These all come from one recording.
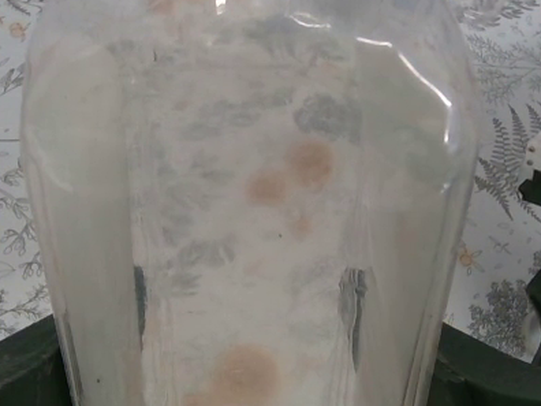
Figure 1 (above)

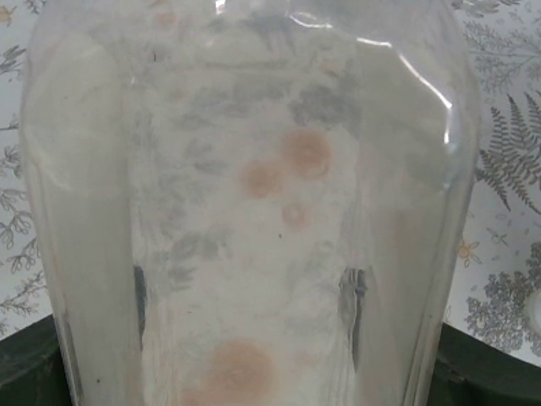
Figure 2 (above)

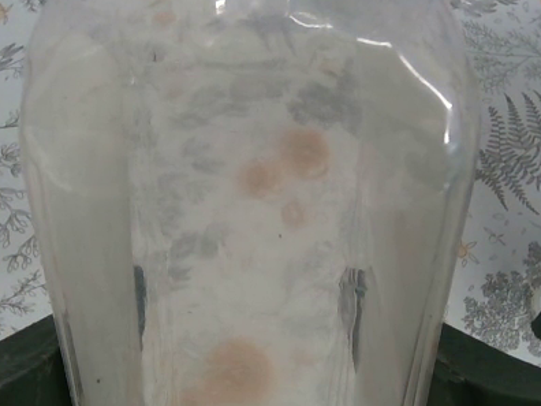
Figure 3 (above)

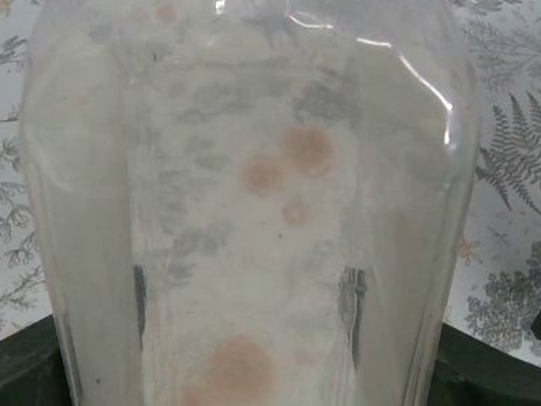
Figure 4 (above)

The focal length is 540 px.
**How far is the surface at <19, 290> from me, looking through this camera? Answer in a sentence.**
Relative to the camera, the surface at <19, 290> sits at a depth of 340 mm.

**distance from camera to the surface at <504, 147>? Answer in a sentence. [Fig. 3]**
The camera sees the surface at <504, 147> at a depth of 464 mm.

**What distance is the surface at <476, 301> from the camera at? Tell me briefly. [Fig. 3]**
The depth of the surface at <476, 301> is 412 mm.

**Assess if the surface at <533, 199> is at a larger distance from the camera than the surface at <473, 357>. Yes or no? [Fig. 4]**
Yes.

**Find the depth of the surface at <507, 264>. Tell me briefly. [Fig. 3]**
The surface at <507, 264> sits 428 mm from the camera.

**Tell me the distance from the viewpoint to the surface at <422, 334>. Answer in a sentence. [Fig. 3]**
In camera coordinates, the surface at <422, 334> has a depth of 97 mm.

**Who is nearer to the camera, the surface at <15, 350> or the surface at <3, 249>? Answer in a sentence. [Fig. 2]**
Of the two, the surface at <15, 350> and the surface at <3, 249>, the one nearest the camera is the surface at <15, 350>.

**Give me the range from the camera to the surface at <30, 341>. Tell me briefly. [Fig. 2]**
The camera depth at the surface at <30, 341> is 90 mm.

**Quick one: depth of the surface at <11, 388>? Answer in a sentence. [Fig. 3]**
The range from the camera to the surface at <11, 388> is 67 mm.

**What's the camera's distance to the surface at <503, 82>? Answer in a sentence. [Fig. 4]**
The estimated depth of the surface at <503, 82> from the camera is 485 mm.

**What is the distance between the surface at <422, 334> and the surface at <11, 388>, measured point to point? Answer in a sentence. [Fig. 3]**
As the crow flies, the surface at <422, 334> to the surface at <11, 388> is 68 mm.

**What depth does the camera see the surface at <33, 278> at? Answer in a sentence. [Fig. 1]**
Along the camera's viewing axis, the surface at <33, 278> is 361 mm out.

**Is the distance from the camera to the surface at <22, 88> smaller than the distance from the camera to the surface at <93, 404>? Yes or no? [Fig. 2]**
No.

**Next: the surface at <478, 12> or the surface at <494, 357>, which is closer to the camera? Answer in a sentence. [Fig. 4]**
For the surface at <478, 12> versus the surface at <494, 357>, closer to the camera is the surface at <494, 357>.

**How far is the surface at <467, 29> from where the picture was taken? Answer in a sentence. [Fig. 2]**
Measured from the camera, the surface at <467, 29> is 498 mm away.

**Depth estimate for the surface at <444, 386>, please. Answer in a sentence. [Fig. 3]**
The z-distance from the camera to the surface at <444, 386> is 71 mm.

